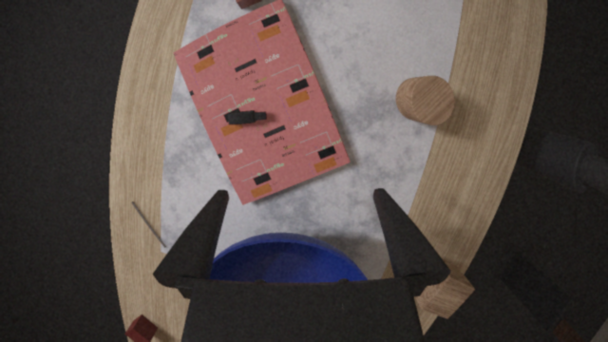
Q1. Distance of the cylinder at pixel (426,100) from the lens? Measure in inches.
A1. About 9.1 in.

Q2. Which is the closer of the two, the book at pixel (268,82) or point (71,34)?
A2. The book at pixel (268,82).

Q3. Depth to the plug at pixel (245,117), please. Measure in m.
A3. About 0.258 m.

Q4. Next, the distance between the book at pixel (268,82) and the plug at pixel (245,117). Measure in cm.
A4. About 4.2 cm.

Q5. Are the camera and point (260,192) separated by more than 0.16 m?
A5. Yep.

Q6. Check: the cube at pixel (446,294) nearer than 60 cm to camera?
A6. Yep.

